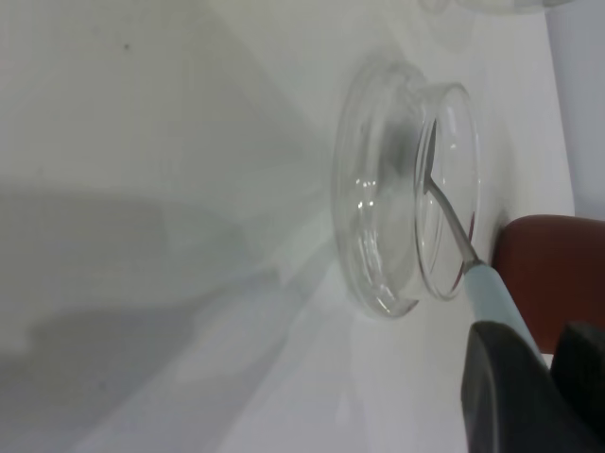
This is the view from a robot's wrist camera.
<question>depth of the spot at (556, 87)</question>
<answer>about 64.9 cm</answer>
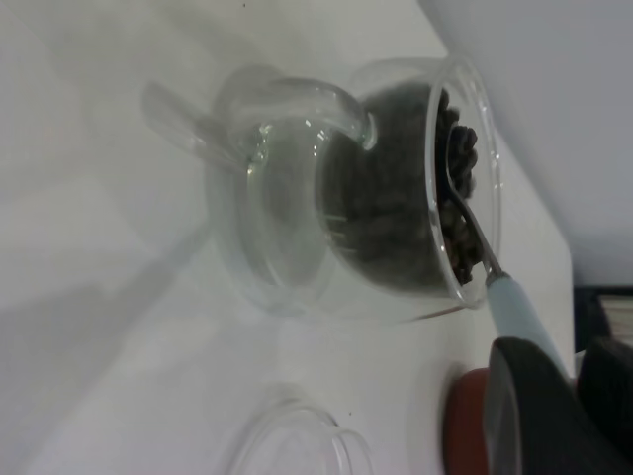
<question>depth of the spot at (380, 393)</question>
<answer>about 32.3 cm</answer>
